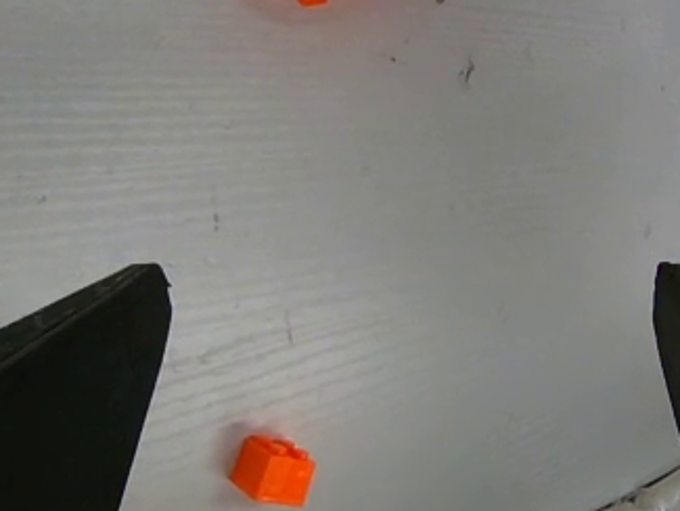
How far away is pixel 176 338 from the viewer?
0.23 metres

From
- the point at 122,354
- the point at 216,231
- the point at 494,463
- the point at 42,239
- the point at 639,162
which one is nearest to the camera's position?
the point at 122,354

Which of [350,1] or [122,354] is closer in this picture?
[122,354]

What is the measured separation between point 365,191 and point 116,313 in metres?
0.13

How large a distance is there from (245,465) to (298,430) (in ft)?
0.07

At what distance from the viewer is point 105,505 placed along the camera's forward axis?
132 mm

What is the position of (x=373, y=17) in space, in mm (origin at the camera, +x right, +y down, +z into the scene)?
(10, -72, 243)

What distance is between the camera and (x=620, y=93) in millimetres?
310

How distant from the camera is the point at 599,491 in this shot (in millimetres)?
341

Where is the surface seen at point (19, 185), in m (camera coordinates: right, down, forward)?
(-0.073, -0.017, 0.198)

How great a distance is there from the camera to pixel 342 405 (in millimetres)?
260

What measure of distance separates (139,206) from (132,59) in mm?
37

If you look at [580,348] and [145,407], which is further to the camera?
[580,348]

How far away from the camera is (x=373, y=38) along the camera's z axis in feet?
0.80

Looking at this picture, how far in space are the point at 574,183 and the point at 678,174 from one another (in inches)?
2.70

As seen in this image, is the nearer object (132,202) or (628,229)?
(132,202)

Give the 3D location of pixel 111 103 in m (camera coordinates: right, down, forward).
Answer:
(-0.055, -0.038, 0.206)

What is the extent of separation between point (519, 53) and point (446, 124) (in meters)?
0.04

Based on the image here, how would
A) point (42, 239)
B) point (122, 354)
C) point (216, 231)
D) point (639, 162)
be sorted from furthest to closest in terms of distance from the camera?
point (639, 162), point (216, 231), point (42, 239), point (122, 354)

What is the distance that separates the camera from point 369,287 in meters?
0.26

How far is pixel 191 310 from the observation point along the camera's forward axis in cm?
22.7

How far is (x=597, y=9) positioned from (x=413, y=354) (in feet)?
0.48

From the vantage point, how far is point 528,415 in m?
0.31
